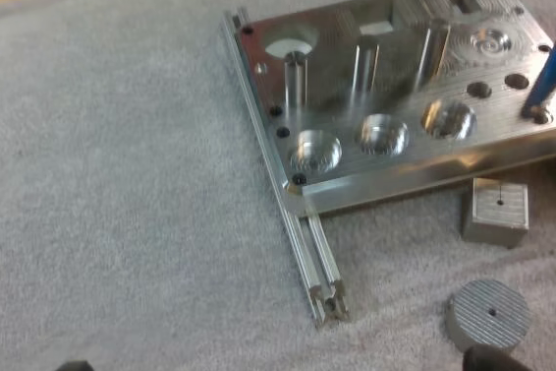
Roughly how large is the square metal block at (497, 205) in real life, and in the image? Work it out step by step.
Real span ≈ 4.6 cm
Edge pixels: (492, 243), (501, 182)
Span in pixels = sqrt((501 - 492)^2 + (243 - 182)^2) = 62 px
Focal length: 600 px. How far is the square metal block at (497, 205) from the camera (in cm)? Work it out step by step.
Depth = focal length * real span / span in pixels = 600 * 4.6 / 62 = 44.5 cm
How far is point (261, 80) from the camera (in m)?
0.484
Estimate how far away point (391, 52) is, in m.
0.490
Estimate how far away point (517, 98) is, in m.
0.455
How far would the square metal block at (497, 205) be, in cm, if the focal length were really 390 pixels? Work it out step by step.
Depth = focal length * real span / span in pixels = 390 * 4.6 / 62 = 28.9 cm
